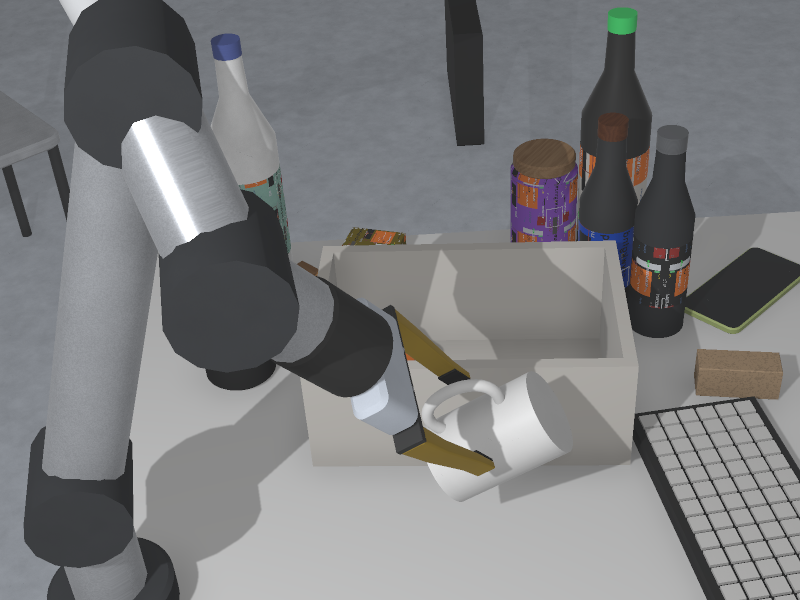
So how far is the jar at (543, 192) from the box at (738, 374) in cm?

29.7

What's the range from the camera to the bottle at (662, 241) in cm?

113.5

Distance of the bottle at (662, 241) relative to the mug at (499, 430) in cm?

33.7

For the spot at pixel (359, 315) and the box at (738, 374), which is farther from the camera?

box at (738, 374)

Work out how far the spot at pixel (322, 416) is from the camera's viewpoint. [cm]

104.2

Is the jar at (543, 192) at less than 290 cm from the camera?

yes

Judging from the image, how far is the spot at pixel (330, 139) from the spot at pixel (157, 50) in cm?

298.9

